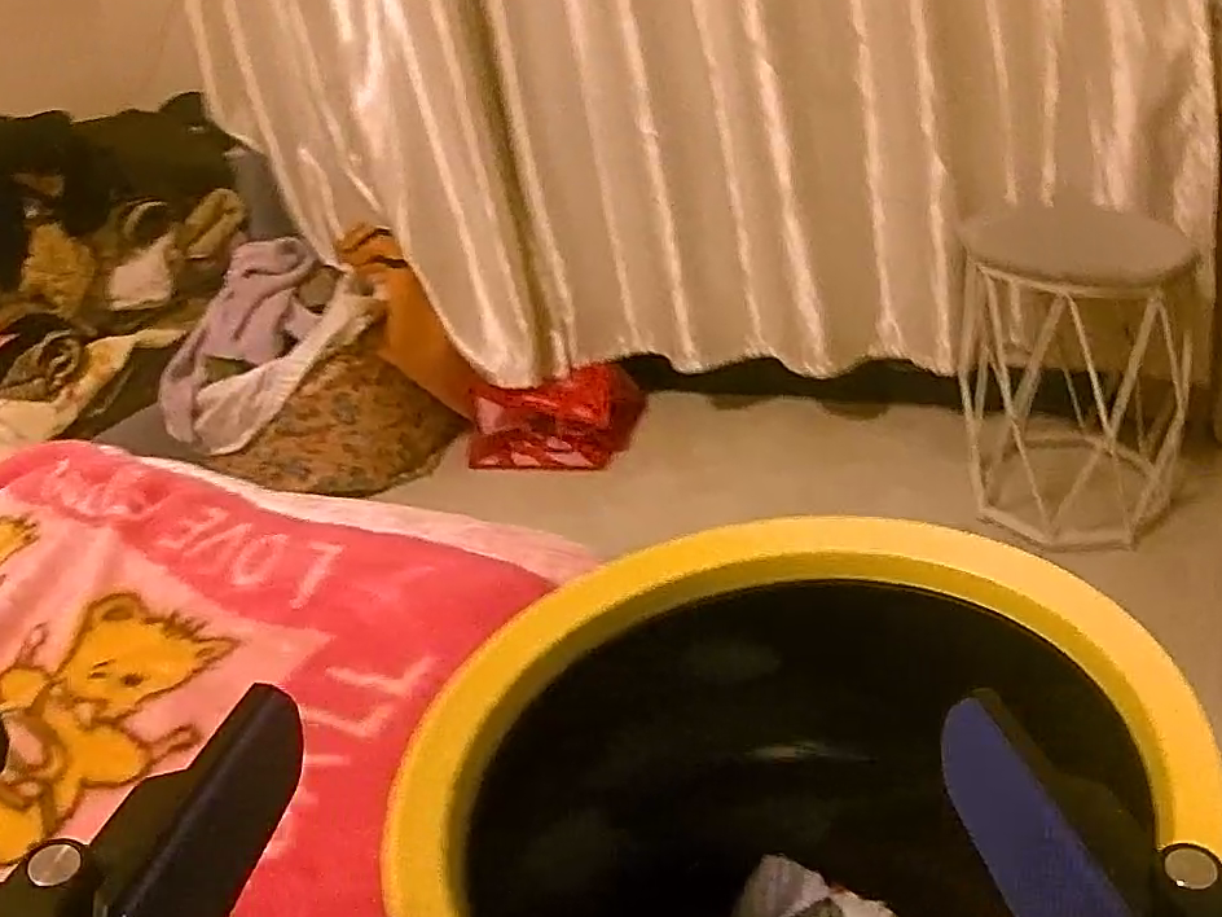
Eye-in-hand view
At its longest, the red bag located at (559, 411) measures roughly 0.35 metres.
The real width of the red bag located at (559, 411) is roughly 0.19 metres.
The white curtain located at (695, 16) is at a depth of 1.19 metres.
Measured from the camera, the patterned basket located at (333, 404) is 1.49 metres away.
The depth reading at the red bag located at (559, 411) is 1.58 metres.
